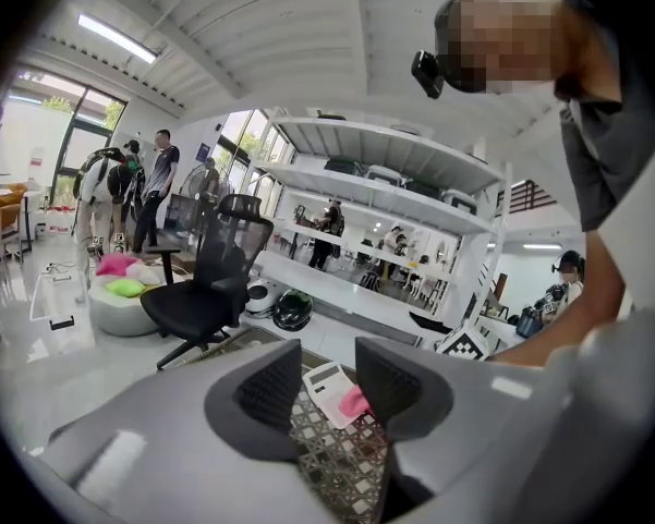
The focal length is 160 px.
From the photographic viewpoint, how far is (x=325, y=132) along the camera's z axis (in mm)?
1151

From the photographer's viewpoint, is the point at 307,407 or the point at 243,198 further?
the point at 243,198

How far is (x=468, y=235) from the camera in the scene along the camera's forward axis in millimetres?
1300

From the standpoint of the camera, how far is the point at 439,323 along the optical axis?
1161mm

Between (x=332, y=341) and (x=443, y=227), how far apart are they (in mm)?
1444

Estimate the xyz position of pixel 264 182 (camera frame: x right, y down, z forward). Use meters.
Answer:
(-2.620, -3.309, 6.167)

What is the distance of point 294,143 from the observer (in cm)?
146.3

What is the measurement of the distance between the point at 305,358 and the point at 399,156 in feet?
5.075

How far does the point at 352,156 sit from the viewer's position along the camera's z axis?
1459 millimetres

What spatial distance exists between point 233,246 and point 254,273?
0.876 meters

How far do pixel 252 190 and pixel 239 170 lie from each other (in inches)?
36.04

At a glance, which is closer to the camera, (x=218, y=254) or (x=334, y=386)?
(x=334, y=386)

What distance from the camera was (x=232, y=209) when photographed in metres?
1.031

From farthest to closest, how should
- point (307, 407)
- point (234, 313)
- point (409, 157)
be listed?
point (409, 157)
point (234, 313)
point (307, 407)

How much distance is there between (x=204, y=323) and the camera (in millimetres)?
659

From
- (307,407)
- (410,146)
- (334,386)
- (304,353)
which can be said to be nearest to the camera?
(307,407)

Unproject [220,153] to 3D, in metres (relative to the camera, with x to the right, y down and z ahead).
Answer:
(-3.046, -3.117, 3.676)

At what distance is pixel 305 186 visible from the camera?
5.129 feet

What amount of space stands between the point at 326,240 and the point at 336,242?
6.5 cm

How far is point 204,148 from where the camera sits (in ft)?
9.819

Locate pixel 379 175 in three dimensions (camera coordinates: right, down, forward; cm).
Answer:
(40.7, -67.0, 116.0)

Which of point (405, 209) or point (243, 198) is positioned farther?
point (405, 209)

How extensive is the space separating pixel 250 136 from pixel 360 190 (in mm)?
5645
